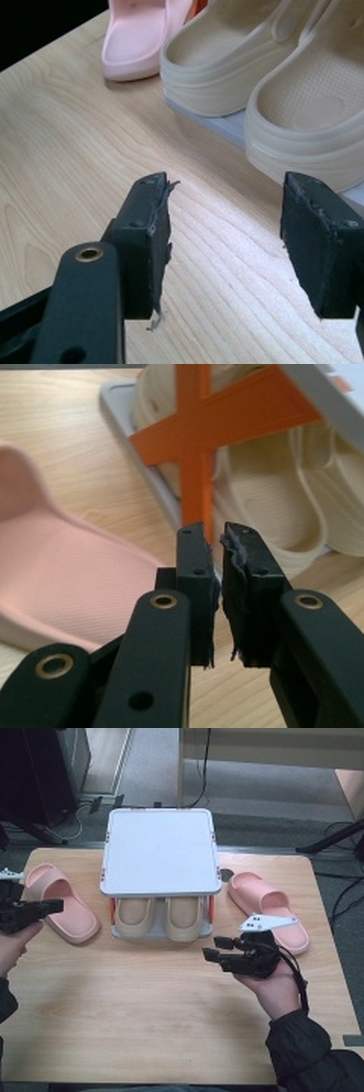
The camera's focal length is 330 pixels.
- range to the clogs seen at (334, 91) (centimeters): 22.5
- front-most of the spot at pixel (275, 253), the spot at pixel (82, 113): spot at pixel (275, 253)
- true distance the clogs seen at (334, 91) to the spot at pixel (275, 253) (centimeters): 12.0
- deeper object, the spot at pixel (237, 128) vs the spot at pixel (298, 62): spot at pixel (237, 128)
